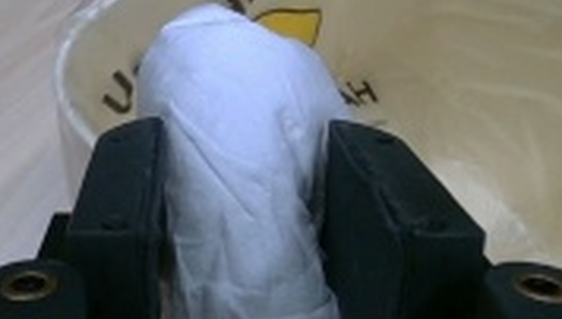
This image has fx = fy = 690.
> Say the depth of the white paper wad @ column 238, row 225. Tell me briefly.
9.8 centimeters from the camera.
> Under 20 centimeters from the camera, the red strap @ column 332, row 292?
I don't see any red strap in this image.
